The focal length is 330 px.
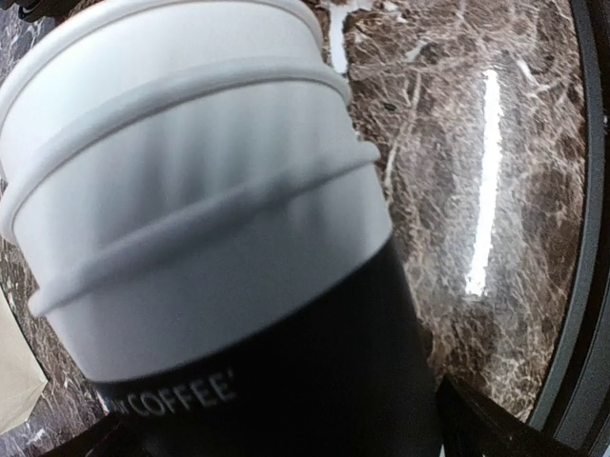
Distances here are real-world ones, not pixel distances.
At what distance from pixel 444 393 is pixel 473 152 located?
82mm

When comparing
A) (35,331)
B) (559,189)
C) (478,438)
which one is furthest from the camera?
(35,331)

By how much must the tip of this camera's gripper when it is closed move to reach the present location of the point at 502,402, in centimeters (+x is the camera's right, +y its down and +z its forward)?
(7.8, 1.4, 0.6)

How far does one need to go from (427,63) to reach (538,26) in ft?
0.17

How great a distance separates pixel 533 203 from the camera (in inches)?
3.65

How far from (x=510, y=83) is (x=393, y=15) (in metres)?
0.05

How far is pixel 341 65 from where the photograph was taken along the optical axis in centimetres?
10.8

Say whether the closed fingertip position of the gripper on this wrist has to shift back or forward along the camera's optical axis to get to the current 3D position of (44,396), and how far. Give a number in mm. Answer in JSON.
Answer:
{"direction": "forward", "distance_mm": 89}

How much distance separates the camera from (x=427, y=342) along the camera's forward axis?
106 millimetres

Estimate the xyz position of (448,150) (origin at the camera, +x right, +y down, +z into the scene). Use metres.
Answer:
(0.051, -0.027, 0.100)

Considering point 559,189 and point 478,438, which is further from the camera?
point 559,189

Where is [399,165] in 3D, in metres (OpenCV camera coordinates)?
(0.035, -0.022, 0.105)

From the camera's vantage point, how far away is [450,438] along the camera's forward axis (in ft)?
0.27

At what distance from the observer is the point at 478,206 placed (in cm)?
9.9

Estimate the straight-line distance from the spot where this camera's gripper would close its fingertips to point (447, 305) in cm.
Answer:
5.8

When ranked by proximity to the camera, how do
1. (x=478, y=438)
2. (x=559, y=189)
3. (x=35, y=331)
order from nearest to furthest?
(x=478, y=438) → (x=559, y=189) → (x=35, y=331)

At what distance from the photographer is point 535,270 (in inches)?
3.69

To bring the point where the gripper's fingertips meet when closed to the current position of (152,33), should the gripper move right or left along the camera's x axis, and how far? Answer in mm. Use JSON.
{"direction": "left", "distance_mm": 27}

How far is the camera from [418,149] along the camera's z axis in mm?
103

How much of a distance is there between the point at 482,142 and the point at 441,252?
4.1 cm

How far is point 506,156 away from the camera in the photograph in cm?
9.5

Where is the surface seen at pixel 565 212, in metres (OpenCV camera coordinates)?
(0.096, -0.006, 0.089)

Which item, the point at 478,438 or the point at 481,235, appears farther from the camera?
the point at 481,235

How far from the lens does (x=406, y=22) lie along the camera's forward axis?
0.10m

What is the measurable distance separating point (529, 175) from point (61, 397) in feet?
0.98

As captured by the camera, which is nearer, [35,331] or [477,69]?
[477,69]

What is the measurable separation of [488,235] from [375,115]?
5.7 cm
